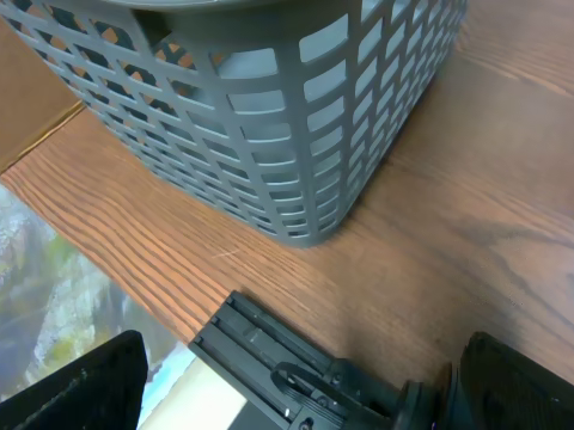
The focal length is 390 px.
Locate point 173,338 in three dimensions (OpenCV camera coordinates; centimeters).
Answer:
(-10.0, 11.0, 34.8)

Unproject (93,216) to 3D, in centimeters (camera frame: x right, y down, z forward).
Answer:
(-21.2, 0.2, 43.3)

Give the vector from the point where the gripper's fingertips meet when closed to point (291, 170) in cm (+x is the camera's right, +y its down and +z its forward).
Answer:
(0.0, -5.9, 12.5)

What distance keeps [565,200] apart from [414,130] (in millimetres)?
161

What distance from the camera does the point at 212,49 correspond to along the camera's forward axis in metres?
0.154

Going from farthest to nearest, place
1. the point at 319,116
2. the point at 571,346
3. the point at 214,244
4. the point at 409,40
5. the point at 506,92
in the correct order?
the point at 506,92 → the point at 214,244 → the point at 571,346 → the point at 409,40 → the point at 319,116

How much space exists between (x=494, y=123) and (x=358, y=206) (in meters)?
0.182

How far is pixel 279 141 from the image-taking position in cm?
19.6

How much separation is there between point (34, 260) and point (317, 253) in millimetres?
506

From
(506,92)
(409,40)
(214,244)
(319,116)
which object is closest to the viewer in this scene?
(319,116)

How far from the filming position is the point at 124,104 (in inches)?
9.64

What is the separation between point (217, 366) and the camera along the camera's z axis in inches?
12.48

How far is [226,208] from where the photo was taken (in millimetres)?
364

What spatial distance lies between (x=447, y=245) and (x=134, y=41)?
0.979 feet

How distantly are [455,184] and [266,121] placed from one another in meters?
0.265

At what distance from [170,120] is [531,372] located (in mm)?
207

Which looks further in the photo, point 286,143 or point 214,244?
point 214,244

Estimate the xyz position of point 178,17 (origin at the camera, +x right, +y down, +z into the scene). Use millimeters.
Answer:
(-40, -73, 144)

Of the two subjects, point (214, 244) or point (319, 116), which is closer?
point (319, 116)

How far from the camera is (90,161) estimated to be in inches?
18.79

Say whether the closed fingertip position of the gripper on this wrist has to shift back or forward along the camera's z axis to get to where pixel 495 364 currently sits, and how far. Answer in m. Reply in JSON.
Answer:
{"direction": "back", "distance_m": 0.018}

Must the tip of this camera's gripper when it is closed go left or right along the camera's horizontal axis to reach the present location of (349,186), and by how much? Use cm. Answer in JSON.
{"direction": "right", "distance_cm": 4.7}

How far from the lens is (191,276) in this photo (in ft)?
1.234

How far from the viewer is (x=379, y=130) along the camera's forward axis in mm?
294

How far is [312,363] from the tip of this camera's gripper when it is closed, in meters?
0.225

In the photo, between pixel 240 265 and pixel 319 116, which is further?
pixel 240 265

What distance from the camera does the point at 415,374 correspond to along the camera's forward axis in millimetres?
301
